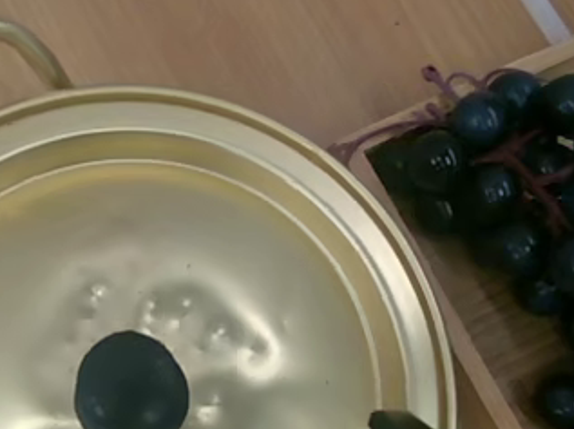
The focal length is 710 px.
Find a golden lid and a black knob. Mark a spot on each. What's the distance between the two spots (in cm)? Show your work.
Golden lid: at (258, 263), depth ≈ 19.8 cm
Black knob: at (133, 391), depth ≈ 15.5 cm
Gap in the image plane ≈ 4.1 cm
Depth gap = 19.8 - 15.5 = 4.3 cm
Distance = √(gap in the image plane² + depth gap²) = √(4.1² + 4.3²) = 5.9 cm
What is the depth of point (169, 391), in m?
0.16
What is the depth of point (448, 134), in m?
0.24
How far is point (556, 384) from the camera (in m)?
0.25
